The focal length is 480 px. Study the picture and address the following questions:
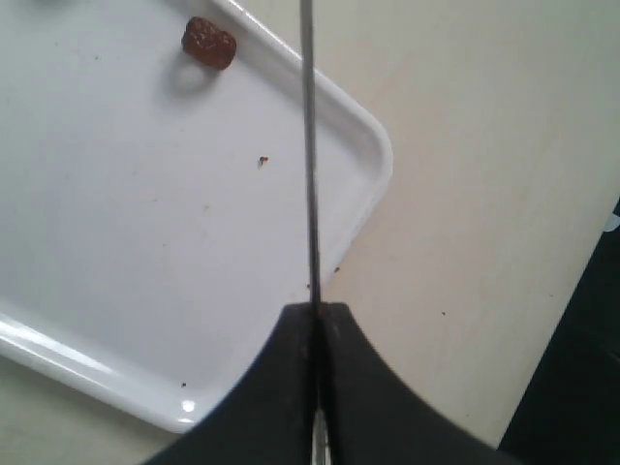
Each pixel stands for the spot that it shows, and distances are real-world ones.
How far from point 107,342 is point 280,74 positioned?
0.160m

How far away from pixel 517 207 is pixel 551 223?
0.029 meters

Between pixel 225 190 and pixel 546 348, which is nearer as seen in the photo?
pixel 225 190

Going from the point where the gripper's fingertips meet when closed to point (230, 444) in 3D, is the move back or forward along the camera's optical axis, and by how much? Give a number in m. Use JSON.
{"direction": "back", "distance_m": 0.057}

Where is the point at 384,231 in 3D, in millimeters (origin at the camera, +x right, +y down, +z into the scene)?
(44, 12, 278)

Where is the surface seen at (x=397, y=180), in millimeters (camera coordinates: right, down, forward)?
(52, -17, 276)

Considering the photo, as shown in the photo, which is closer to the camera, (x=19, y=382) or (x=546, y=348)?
(x=19, y=382)

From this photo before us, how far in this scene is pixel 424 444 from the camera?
0.061 meters

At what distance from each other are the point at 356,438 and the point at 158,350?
20.5 cm

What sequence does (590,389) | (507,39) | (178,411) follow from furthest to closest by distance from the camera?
(590,389)
(507,39)
(178,411)

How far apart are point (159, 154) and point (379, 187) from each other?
119 millimetres

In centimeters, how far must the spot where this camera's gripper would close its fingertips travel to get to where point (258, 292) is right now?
14.1

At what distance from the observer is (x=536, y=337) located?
321mm

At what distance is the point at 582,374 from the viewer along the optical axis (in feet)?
1.103

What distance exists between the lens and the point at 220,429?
6.7 cm

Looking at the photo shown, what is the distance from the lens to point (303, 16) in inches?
9.72

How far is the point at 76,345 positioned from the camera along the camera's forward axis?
0.763ft

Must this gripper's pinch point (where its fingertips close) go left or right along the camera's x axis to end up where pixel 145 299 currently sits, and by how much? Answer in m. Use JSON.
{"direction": "left", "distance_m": 0.083}

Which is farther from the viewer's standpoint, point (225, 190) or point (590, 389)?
point (590, 389)

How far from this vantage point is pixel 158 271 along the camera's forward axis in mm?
240

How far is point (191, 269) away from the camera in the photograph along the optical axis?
9.65 inches

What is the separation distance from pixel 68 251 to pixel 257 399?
7.27 inches

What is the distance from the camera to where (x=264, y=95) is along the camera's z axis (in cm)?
24.5

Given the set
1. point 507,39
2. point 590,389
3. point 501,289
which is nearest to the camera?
point 507,39

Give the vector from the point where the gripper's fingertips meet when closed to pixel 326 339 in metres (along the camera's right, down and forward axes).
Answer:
(0.002, -0.006, -0.025)

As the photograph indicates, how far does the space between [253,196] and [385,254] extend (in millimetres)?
87

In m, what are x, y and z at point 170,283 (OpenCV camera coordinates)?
(-0.070, 0.037, 0.243)
